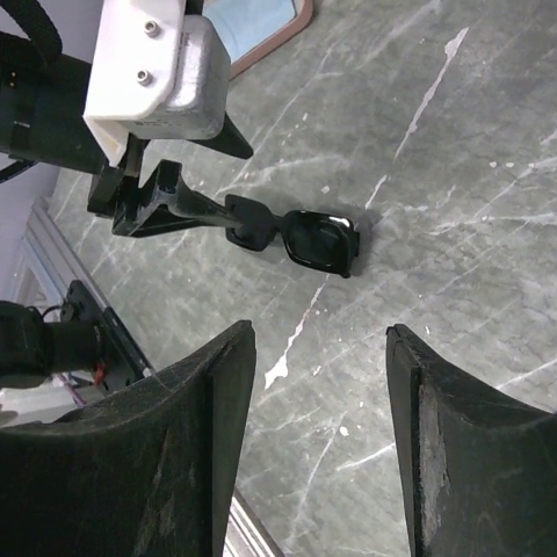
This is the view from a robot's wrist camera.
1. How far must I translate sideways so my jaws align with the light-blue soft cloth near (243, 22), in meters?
left: 0.090
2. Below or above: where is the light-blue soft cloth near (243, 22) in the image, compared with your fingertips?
above
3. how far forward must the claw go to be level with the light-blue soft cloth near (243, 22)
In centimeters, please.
38.2
